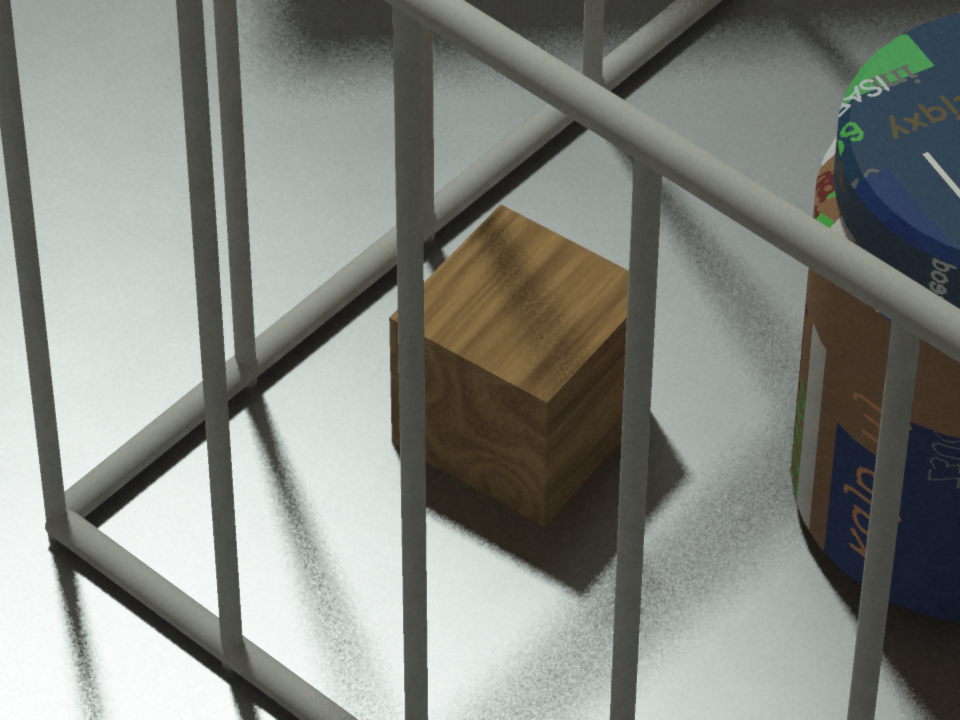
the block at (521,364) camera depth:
81 cm
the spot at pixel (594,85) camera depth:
62 cm
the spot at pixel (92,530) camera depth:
82 cm
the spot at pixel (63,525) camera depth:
82 cm
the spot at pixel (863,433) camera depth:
78 cm
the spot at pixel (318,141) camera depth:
90 cm
